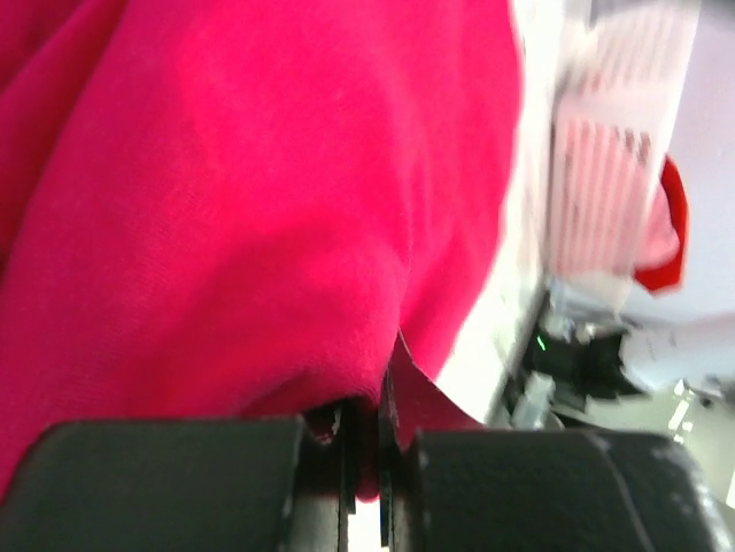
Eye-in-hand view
Q1. Pixel (94, 428) and pixel (177, 314): which one is nearer to the camera?
a: pixel (177, 314)
b: pixel (94, 428)
A1. b

Q2. Estimate how far from the lens pixel (76, 303) is.
a: 56 millimeters
b: 24 millimeters
c: 37 millimeters
d: 86 millimeters
A2. d

Q3. Which is at a greater distance from the camera, pixel (310, 308) or pixel (547, 110)?
a: pixel (547, 110)
b: pixel (310, 308)
A3. a

Q4. Tell me the distance from the camera to pixel (89, 346).
a: 87 millimeters
b: 59 millimeters
c: 130 millimeters
A4. a

Q5. If you measured straight from pixel (673, 257) to pixel (547, 110) with a ruler, what would you get?
a: 380 millimeters
b: 201 millimeters
c: 716 millimeters
A5. b

